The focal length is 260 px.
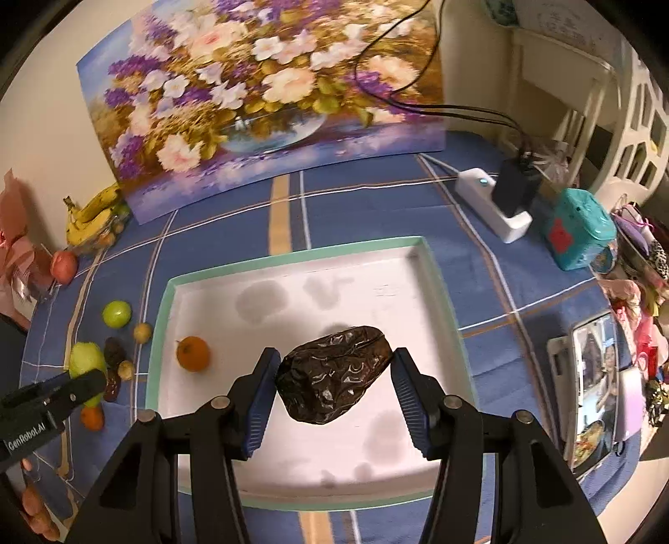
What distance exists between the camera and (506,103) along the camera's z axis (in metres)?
0.36

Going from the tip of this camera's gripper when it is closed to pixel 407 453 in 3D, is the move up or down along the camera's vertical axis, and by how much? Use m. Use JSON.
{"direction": "down", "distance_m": 0.098}

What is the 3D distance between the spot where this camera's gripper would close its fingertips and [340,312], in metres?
0.12

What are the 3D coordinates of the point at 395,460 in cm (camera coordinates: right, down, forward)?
(5.0, 14.0, 16.9)

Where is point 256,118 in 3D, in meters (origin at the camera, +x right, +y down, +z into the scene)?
(-0.114, -0.248, 0.307)

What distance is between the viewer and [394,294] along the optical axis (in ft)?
0.81

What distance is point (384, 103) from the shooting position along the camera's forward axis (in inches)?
12.21

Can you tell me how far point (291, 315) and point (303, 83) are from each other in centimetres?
31.8

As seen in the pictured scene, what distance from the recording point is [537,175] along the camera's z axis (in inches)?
7.66

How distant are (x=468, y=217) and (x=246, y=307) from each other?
290 millimetres

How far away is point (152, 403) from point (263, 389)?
0.20m

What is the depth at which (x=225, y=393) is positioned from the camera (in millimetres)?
214

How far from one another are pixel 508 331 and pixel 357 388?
0.20 m

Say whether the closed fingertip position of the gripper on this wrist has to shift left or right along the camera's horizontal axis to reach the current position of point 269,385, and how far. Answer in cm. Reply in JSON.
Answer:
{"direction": "left", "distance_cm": 2.6}

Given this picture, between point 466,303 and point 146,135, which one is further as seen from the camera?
point 146,135

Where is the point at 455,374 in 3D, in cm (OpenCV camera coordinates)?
(10.4, 7.4, 19.2)

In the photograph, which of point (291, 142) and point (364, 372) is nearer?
point (364, 372)

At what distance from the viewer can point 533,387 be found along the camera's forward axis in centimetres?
17.6

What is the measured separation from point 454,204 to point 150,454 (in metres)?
0.37

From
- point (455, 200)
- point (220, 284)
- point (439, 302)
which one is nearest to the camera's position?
point (439, 302)

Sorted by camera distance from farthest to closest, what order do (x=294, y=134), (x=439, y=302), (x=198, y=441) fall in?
(x=294, y=134) > (x=439, y=302) > (x=198, y=441)

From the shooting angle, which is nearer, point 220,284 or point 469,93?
point 220,284

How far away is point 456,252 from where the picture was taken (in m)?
0.26

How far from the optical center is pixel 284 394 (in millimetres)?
101

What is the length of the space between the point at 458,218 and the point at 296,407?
0.29 metres

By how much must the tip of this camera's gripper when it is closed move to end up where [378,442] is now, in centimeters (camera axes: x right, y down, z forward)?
(3.5, 8.9, 5.0)

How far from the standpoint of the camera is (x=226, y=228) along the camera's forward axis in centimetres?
32.6
